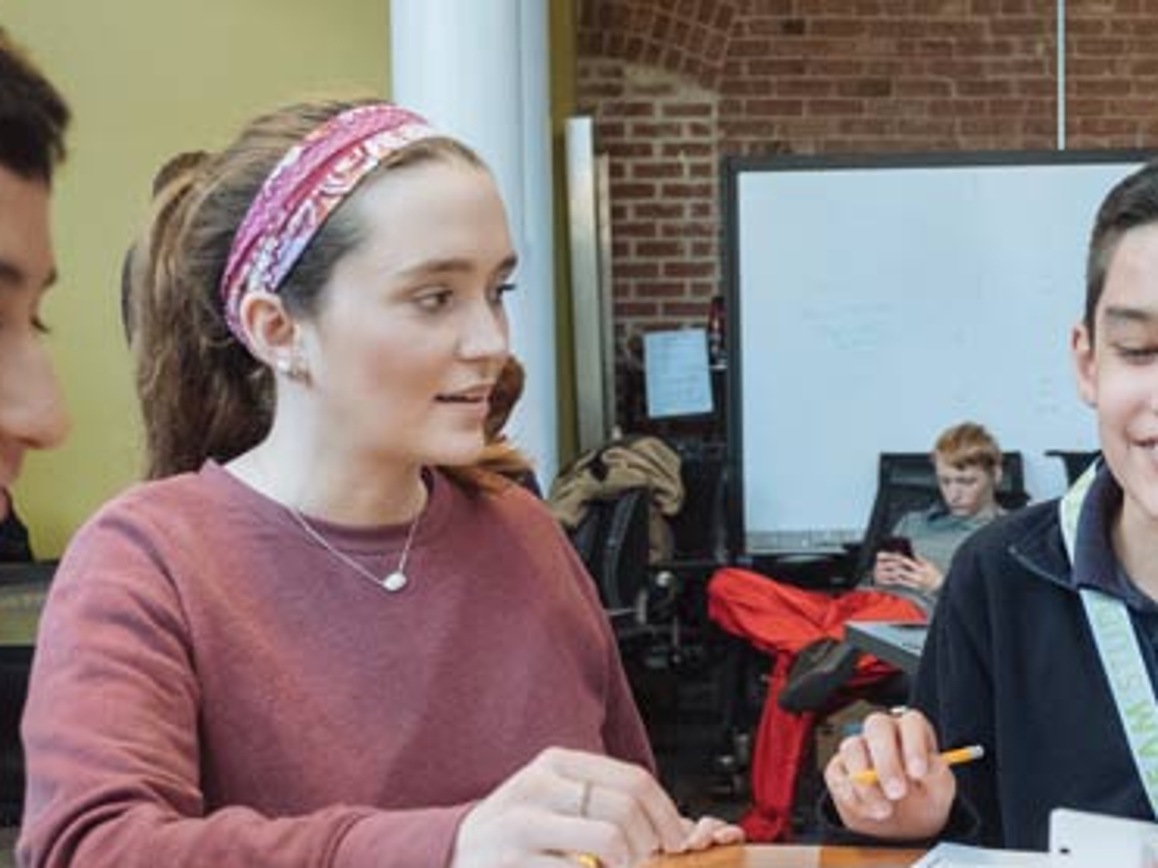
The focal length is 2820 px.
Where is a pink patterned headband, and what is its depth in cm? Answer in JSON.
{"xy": [310, 195], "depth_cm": 181.8}
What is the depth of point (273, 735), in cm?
170.5
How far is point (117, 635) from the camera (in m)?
1.635
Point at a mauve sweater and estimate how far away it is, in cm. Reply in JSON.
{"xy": [291, 716], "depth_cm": 171.5}
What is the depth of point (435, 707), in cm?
178.0
